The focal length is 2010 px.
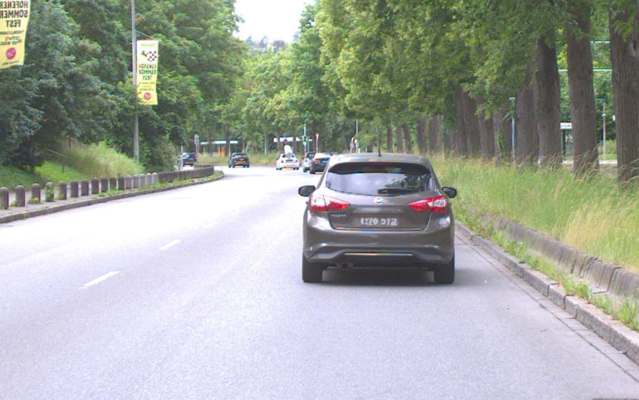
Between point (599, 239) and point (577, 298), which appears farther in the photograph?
point (599, 239)

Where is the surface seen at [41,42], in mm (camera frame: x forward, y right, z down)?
(69189, -9527, -5354)

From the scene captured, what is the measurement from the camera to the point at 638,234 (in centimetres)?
2397

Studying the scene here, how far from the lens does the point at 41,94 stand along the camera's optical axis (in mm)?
72540

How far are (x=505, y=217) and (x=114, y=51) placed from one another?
42.4m

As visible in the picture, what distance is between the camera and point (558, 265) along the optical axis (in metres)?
23.6

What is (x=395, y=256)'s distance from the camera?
72.6 feet

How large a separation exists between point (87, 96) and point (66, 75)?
4.93m

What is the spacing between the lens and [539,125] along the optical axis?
5664 cm

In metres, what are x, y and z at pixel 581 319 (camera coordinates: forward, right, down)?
(18.53, 2.42, 1.09)

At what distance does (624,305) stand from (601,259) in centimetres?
467

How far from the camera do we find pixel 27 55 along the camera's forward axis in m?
69.5

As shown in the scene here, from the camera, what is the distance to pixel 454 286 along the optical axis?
74.9 ft

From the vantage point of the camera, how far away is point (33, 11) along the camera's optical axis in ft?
228

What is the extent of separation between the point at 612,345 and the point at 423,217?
637 cm

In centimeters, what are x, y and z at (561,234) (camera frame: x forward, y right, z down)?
(2787, 337, 48)

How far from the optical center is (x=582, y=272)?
21261 mm

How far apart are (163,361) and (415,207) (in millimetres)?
7962

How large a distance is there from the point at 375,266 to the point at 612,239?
2994 millimetres
